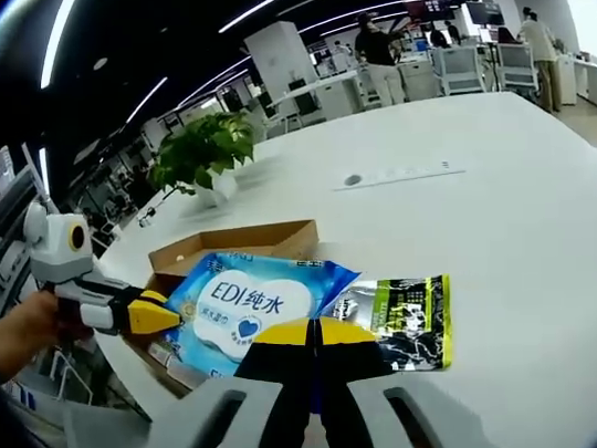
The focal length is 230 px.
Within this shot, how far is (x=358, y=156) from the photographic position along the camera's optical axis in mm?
594

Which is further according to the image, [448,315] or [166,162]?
[166,162]

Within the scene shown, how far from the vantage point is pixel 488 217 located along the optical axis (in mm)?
270

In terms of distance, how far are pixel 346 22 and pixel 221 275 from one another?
699.5 cm

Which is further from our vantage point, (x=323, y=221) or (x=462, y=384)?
(x=323, y=221)

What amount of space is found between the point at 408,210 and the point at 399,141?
305mm

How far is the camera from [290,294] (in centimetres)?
16.3

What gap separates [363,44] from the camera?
1.902m

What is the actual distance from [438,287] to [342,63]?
5594 mm

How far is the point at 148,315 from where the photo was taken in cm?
16.0

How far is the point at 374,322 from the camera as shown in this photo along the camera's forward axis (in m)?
0.248

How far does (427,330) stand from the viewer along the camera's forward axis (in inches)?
8.28

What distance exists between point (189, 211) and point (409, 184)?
2.573 feet

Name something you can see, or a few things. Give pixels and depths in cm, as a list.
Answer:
- box (249, 240): 45.0 cm
- white table (512, 219): 24.1 cm
- potted plant (201, 155): 61.8 cm

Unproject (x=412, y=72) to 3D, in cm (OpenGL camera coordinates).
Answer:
(131.9, 178.4, -207.1)

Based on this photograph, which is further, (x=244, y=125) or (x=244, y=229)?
(x=244, y=125)

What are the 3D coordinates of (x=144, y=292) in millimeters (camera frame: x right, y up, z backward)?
(-156, -69, -190)

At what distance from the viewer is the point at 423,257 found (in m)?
0.285
